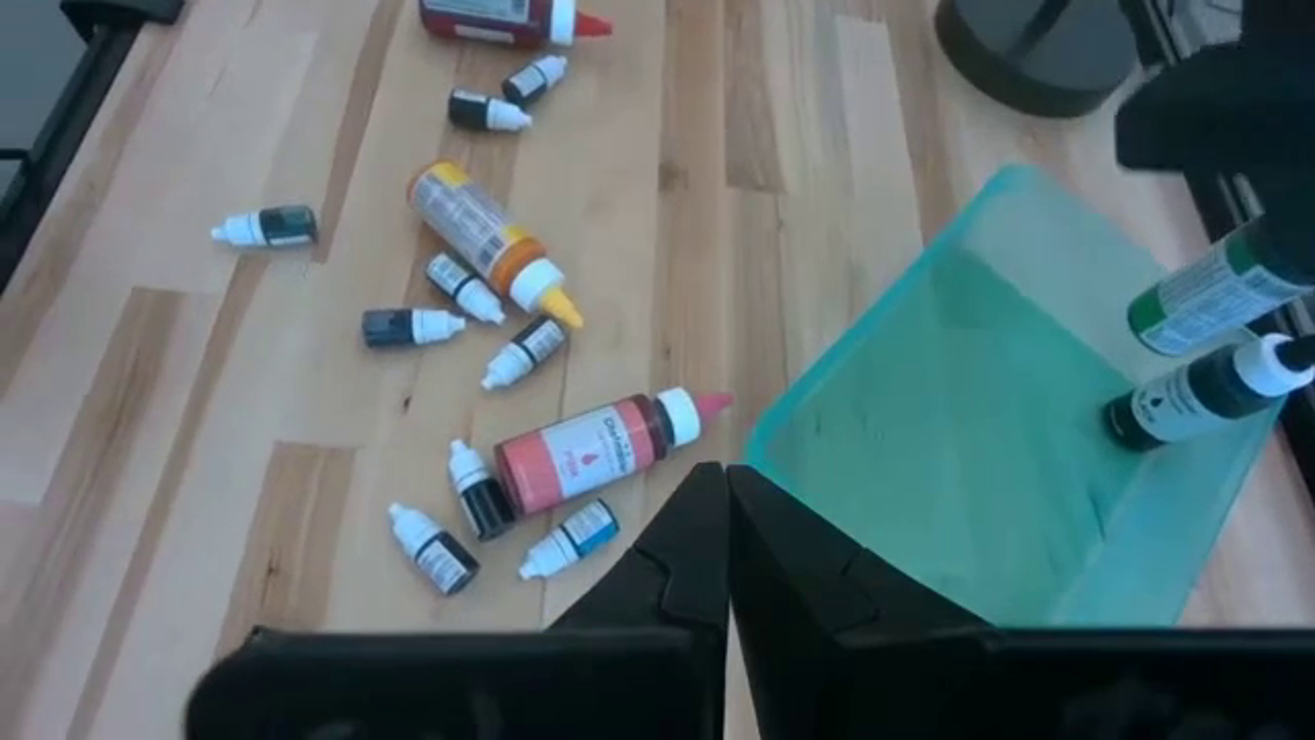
To grasp the pink-capped red bottle at (600, 445), what opening width is needed? 3.4 centimeters.
Determine the physical width of the orange bottle at (504, 253). 3.1 centimeters.
Please compute the straight-line distance between the orange bottle at (504, 253) and the pink-capped red bottle at (600, 445). 11.3 centimeters.
Measure the orange bottle at (504, 253) for me, longest side. 11.7 centimeters.
Between the translucent green square tray and the pink-capped red bottle at (600, 445), which is nearer the lens? The pink-capped red bottle.
How long does the pink-capped red bottle at (600, 445) measure from end to end? 12.2 centimeters.
From this vantage point, how far off is the orange bottle at (504, 253)? 34.1 centimeters.
